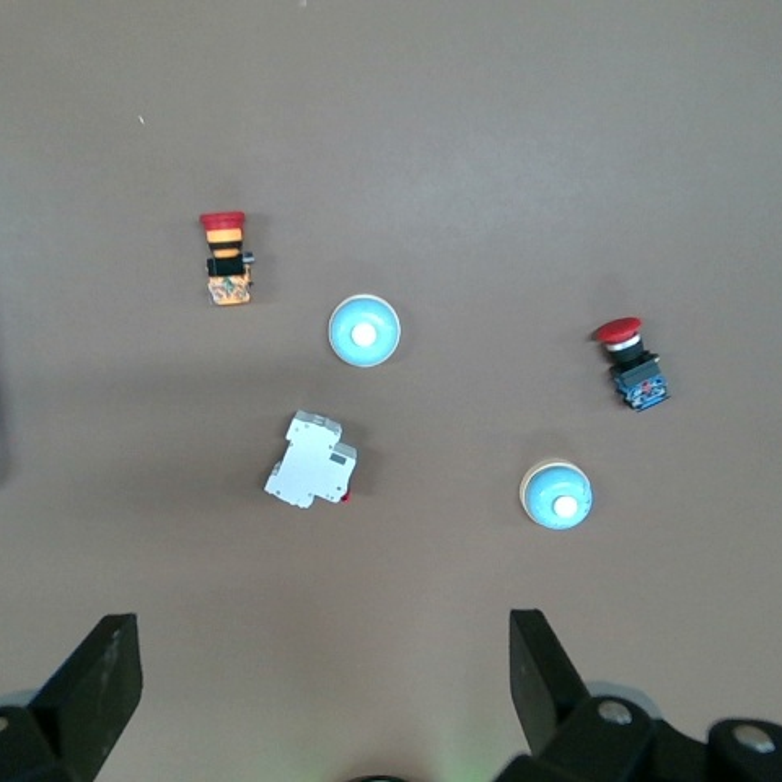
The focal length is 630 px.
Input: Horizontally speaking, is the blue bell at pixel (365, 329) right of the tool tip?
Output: yep
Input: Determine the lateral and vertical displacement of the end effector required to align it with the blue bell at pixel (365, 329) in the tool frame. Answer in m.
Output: right: 0.015 m, up: 0.070 m
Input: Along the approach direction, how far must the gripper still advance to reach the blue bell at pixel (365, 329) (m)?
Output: 0.377 m
